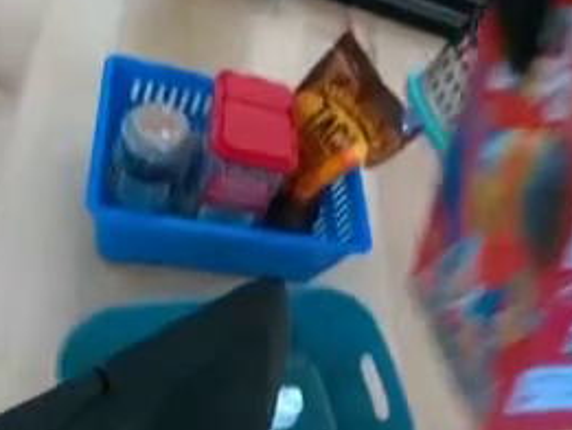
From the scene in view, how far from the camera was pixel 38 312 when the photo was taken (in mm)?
389

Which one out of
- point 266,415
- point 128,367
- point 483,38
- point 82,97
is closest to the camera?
point 128,367

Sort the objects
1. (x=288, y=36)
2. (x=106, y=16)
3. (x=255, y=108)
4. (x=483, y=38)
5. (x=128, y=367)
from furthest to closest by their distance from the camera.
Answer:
1. (x=288, y=36)
2. (x=106, y=16)
3. (x=255, y=108)
4. (x=483, y=38)
5. (x=128, y=367)

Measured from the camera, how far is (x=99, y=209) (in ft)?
1.210

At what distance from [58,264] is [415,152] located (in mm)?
282

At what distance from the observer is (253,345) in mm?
94

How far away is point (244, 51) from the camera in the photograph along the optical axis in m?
0.565

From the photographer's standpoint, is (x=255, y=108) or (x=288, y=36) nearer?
(x=255, y=108)

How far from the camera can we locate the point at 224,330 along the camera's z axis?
0.291 ft

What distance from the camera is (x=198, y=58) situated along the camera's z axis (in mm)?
541

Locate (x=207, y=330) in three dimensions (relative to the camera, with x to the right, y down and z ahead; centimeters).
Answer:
(-0.9, 1.4, 8.9)

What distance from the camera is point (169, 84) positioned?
17.31 inches

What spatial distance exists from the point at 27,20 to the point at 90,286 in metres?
0.201

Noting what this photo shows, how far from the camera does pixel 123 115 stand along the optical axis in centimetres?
43.3

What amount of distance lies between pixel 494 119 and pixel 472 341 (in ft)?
0.199

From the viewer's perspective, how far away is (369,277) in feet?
1.559

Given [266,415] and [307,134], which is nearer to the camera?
[266,415]

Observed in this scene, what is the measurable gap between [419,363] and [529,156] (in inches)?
11.94

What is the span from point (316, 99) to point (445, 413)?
0.207m

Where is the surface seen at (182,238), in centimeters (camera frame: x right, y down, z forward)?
(-5.0, 1.1, 38.6)

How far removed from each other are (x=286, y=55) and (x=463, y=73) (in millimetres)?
143

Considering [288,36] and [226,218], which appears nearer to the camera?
[226,218]

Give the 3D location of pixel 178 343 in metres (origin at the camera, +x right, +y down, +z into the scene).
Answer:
(-0.012, 0.014, 0.086)
